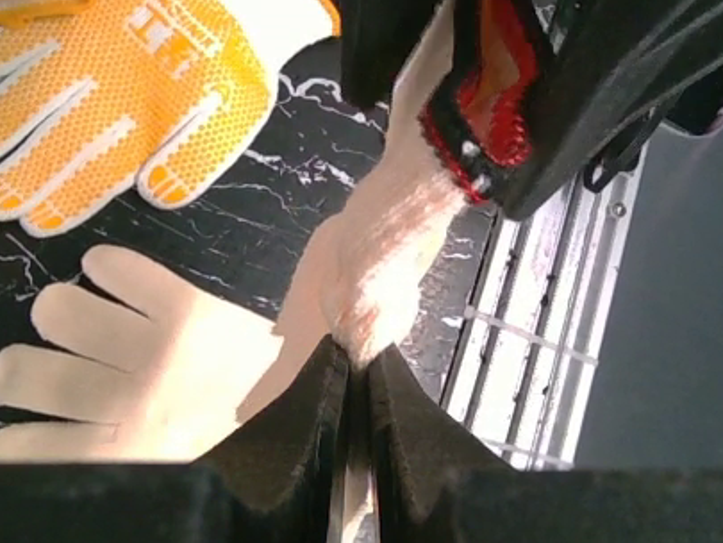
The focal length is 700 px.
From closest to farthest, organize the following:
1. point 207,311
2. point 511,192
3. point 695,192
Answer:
point 511,192, point 207,311, point 695,192

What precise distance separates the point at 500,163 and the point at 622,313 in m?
0.383

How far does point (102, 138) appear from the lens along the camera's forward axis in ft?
1.206

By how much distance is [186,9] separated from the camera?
14.80 inches

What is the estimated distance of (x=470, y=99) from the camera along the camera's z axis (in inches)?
4.44

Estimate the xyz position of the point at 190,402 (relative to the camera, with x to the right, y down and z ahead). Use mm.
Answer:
(-88, 67, 359)

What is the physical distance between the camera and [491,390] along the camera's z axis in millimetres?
423

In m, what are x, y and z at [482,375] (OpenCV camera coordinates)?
(0.073, 0.063, 0.423)

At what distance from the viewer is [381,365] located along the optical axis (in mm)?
123

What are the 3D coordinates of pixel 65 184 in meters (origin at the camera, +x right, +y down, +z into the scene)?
(-0.153, -0.045, 0.360)

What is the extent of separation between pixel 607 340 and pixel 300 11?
0.281m

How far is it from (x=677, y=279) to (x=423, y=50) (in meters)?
0.407

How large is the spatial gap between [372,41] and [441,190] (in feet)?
0.124

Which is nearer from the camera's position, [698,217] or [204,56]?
[204,56]

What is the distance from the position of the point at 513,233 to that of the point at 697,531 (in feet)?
1.392

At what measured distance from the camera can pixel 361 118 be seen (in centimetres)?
42.7

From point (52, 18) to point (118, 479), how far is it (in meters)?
0.398

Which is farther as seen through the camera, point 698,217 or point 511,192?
point 698,217

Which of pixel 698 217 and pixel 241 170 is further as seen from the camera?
pixel 698 217

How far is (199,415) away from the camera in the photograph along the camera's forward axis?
0.360 meters

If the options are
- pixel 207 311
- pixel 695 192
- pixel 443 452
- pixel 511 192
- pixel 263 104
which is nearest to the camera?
pixel 443 452

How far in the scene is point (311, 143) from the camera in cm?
41.3

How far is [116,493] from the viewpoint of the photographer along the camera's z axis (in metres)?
0.033
